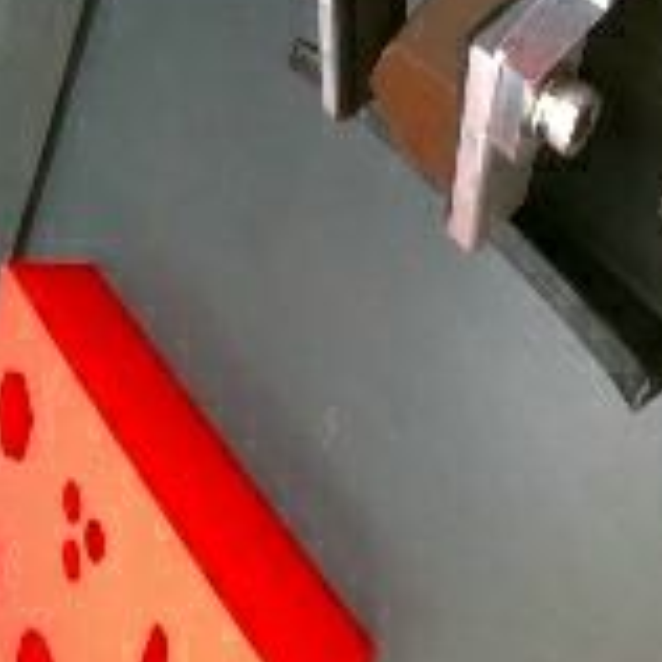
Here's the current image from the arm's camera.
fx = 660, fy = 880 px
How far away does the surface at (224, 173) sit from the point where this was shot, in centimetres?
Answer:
31.4 centimetres
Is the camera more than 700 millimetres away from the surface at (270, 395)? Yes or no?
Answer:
no
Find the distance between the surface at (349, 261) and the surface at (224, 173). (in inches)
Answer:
3.2 inches
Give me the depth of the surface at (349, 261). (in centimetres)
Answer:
27.1 centimetres
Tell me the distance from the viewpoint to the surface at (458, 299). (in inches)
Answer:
9.5 inches
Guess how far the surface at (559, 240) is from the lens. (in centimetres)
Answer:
18.9 centimetres
